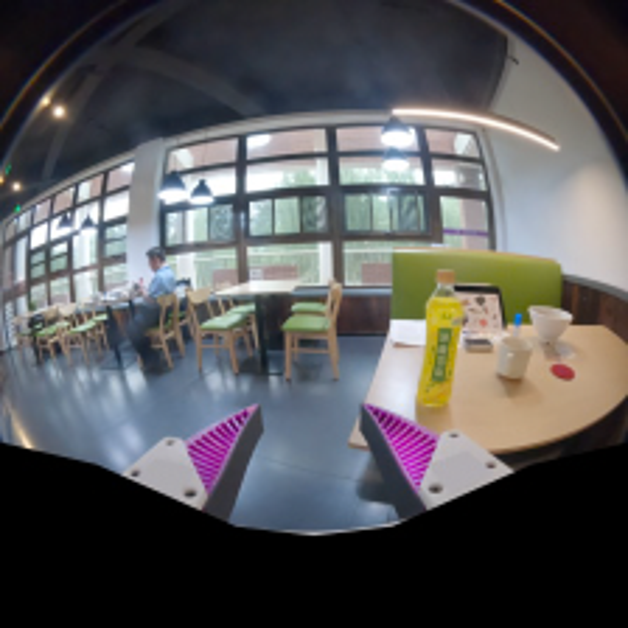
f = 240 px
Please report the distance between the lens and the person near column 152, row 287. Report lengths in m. Depth: 1.95 m.
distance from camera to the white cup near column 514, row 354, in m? Close to 0.36 m.
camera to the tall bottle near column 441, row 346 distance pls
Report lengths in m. The camera is 0.33 m from the tall bottle near column 441, row 346.
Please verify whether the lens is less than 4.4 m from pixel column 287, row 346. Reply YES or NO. YES.
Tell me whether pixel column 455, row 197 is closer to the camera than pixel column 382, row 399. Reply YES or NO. NO.
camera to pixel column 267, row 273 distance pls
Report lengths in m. About 3.42 m.
